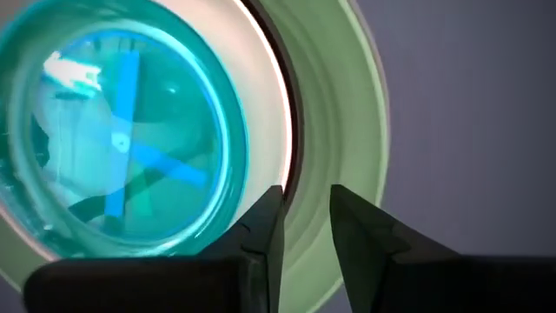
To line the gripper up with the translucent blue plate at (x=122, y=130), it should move 107 millimeters left and 10 millimeters up.
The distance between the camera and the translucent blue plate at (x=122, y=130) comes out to 172 millimeters.
